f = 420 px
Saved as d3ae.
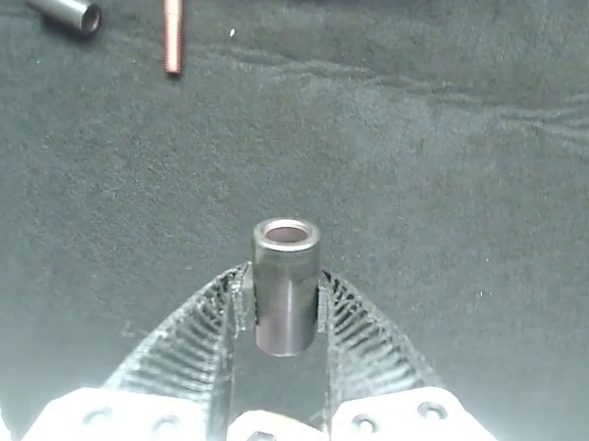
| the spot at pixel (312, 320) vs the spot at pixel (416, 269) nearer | the spot at pixel (312, 320) |
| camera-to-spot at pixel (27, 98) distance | 25.4 centimetres |
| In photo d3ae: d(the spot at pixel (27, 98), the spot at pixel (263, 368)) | 21.6 centimetres |
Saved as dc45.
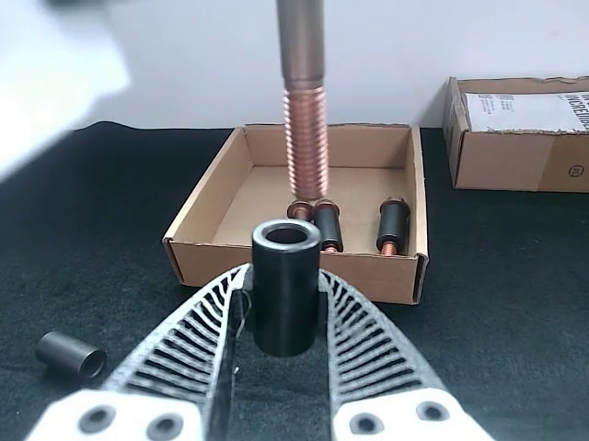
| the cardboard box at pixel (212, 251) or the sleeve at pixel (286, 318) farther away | the cardboard box |
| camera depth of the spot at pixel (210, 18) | 38.2 centimetres |
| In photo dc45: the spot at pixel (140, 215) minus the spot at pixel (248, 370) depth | 11.5 centimetres |
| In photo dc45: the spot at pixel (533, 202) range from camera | 30.8 centimetres |
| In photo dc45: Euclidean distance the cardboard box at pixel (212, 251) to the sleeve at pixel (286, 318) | 13.5 centimetres |
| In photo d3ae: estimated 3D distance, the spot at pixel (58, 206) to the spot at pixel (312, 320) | 20.0 centimetres |
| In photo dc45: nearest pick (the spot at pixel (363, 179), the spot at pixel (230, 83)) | the spot at pixel (363, 179) |
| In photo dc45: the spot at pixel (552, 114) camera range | 33.2 centimetres |
